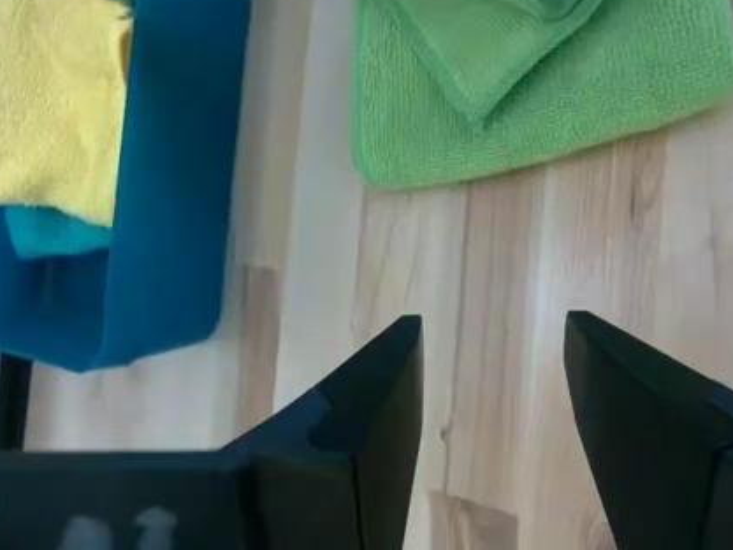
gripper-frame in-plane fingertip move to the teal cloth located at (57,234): 24.1 cm left, then 5.8 cm down.
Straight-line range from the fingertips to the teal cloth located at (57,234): 33.5 cm.
